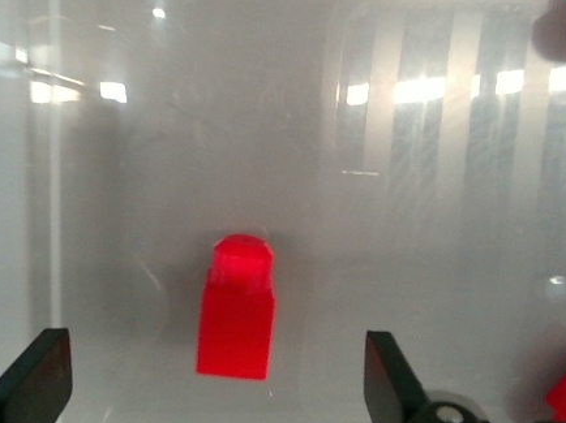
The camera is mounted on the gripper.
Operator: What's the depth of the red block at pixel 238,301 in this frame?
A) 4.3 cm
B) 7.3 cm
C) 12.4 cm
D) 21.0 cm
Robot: D
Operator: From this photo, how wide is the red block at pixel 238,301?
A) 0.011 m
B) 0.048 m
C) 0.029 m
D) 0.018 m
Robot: C
